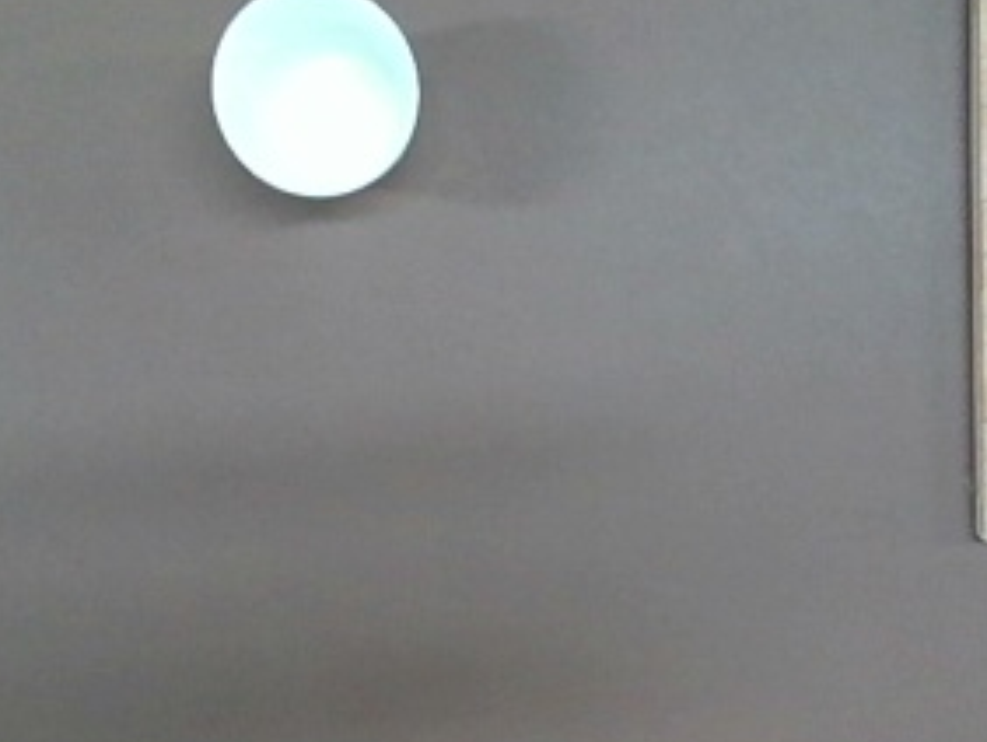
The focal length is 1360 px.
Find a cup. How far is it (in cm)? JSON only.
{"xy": [313, 82], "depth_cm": 57.0}
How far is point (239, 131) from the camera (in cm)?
51.6
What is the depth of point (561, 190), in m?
0.58
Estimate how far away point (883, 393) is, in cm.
59.8
